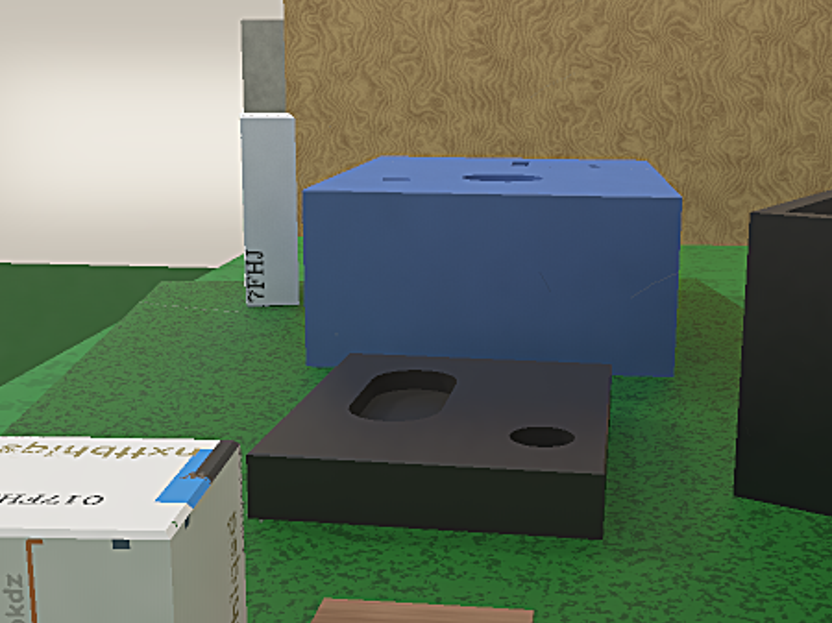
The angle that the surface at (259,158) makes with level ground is 90 degrees.
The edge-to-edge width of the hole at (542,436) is 0.016 m.
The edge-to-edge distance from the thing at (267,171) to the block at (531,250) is 0.028 m.
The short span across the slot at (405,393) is 0.025 m.
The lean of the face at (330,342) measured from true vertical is 0 degrees.
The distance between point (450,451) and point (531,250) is 0.139 m.
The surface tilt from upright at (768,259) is 0 degrees.
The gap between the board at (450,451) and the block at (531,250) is 0.043 m.
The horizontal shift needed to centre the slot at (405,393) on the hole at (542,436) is 0.052 m.
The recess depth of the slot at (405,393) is 0.006 m.
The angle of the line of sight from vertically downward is 78 degrees.
